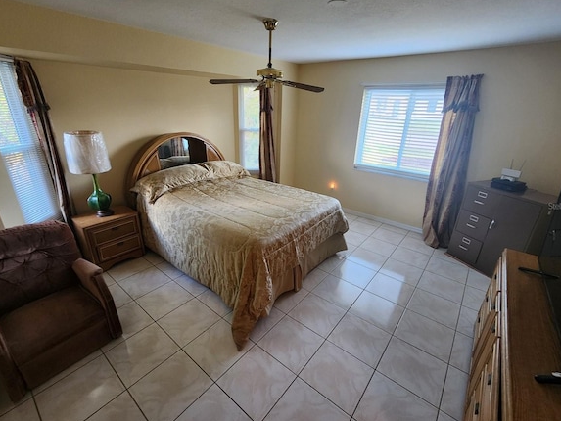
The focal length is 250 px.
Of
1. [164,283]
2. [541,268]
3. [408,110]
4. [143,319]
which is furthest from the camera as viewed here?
[408,110]

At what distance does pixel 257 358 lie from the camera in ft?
5.89

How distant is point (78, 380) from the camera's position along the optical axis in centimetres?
159

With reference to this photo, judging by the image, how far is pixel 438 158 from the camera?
3191 millimetres

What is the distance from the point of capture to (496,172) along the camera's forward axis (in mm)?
2960

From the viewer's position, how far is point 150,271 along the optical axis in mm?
2631

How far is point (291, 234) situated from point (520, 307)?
4.74ft

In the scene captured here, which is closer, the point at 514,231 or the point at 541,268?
the point at 541,268

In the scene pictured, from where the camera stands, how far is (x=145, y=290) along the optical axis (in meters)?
2.37

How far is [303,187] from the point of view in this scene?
477 cm

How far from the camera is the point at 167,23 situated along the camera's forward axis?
2.09 metres

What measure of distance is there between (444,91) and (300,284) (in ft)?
9.47

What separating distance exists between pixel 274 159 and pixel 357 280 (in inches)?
89.1

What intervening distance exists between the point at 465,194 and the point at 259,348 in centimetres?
277

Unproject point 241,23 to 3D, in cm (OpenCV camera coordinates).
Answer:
(-33, -155, 203)

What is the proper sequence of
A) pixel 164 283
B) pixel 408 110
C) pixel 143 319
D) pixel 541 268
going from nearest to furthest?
pixel 541 268 < pixel 143 319 < pixel 164 283 < pixel 408 110

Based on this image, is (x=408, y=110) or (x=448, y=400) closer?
(x=448, y=400)

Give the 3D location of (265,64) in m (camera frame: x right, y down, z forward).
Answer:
(-0.22, -2.08, 3.48)

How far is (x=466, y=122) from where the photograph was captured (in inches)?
115

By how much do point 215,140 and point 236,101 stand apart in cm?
68

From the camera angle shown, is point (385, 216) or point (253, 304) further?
point (385, 216)

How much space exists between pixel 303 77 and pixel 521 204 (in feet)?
10.9

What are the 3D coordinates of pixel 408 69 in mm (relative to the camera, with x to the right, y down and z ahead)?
(1642, -1822, 3232)
